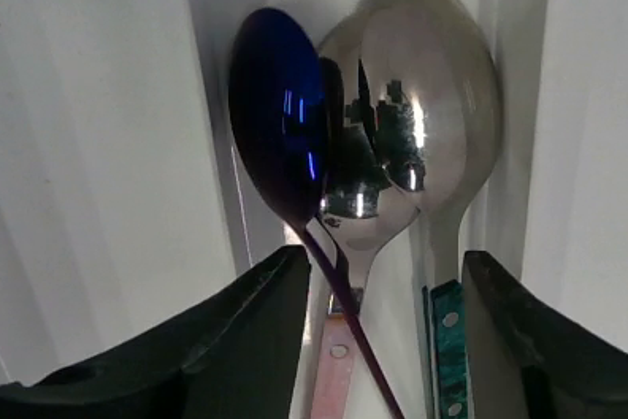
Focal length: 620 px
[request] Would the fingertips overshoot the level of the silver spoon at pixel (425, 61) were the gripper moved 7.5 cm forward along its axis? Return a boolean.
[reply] True
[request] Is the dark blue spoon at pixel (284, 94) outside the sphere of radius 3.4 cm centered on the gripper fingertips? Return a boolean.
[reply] True
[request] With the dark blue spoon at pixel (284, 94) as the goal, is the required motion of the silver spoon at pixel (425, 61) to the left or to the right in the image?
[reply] left
